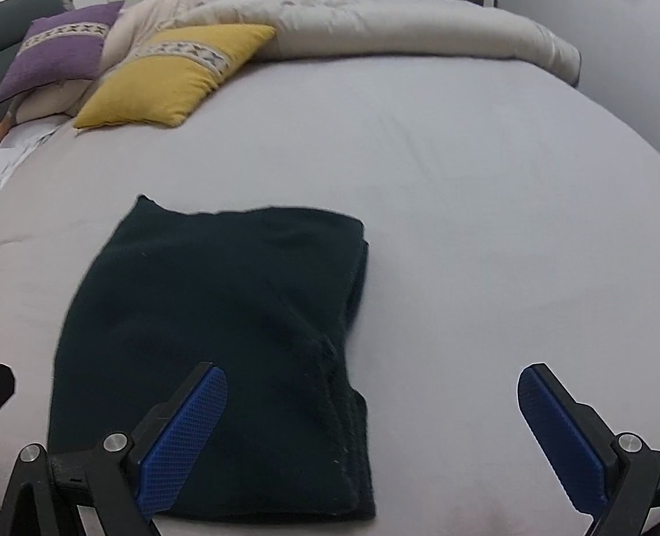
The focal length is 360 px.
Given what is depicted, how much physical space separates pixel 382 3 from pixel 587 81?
106.0 centimetres

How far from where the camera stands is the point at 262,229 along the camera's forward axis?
283 mm

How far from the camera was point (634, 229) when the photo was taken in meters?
0.279

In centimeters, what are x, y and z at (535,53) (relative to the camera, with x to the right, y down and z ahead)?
(49.2, -54.1, 66.3)

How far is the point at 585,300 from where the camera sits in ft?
0.765

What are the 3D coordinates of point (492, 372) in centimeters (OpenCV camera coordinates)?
(10.4, 6.9, 20.8)

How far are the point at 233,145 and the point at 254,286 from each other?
12.69 inches

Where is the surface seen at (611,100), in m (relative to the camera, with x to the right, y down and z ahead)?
(1.110, -0.691, 0.988)

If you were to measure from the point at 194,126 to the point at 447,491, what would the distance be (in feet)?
2.042

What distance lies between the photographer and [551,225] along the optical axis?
0.977ft

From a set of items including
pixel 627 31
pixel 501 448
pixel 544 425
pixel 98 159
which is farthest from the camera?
pixel 627 31

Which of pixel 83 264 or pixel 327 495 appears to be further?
pixel 83 264

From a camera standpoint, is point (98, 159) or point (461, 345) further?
point (98, 159)

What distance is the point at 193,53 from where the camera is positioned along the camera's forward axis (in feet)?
2.029

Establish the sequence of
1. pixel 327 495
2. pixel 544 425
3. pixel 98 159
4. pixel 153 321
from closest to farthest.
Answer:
pixel 544 425 < pixel 327 495 < pixel 153 321 < pixel 98 159

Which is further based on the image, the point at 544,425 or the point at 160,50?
the point at 160,50

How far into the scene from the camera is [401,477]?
17.1cm

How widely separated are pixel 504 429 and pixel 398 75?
0.660m

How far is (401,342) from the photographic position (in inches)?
9.22

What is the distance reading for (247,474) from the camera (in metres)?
0.152

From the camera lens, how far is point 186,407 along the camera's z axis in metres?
0.088

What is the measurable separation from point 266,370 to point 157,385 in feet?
0.239

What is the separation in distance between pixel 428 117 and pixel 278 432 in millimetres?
471
